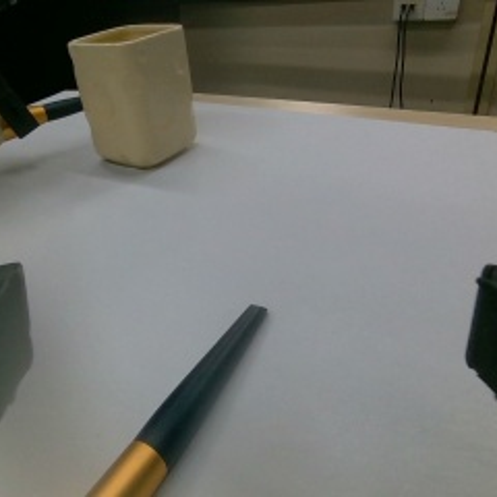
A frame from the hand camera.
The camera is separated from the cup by 35cm.
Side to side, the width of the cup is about 9cm.
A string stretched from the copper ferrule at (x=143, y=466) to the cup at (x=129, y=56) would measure 30cm.
